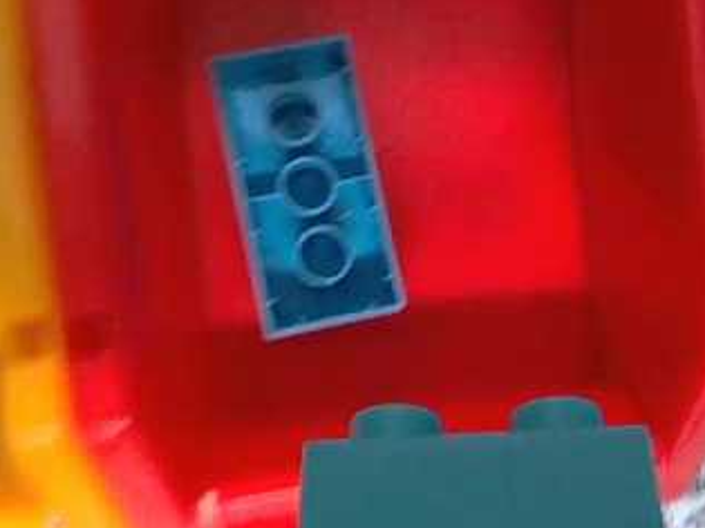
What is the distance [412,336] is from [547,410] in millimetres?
138

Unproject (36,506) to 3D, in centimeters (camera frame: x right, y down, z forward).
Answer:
(-6.3, 4.9, 18.3)

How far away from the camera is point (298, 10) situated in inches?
8.76

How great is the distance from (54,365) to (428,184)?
10.8 centimetres

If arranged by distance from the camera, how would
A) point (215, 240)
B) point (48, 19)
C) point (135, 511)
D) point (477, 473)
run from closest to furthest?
point (477, 473) → point (48, 19) → point (135, 511) → point (215, 240)

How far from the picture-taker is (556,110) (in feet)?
0.732

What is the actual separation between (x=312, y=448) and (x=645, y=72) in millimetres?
127

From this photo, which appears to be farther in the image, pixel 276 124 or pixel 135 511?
pixel 276 124

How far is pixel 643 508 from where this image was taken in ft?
0.239

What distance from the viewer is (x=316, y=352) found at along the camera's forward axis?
222 millimetres

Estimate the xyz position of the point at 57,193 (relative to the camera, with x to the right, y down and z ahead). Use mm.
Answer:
(-47, -11, 148)

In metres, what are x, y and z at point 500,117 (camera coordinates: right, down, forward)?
(0.038, -0.038, 0.223)

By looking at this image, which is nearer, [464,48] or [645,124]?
[645,124]

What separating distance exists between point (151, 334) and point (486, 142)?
10.2cm

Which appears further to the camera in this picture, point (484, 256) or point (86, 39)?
point (484, 256)

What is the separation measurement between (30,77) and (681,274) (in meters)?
0.122

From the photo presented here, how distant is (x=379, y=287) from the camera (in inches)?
7.89

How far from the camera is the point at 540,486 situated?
2.98 inches

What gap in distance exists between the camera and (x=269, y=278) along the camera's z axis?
20.0 centimetres

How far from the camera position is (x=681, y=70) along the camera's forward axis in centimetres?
15.7

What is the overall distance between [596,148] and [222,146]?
0.092m

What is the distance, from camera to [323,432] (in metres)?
0.211

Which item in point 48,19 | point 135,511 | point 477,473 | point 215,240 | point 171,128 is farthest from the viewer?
point 215,240
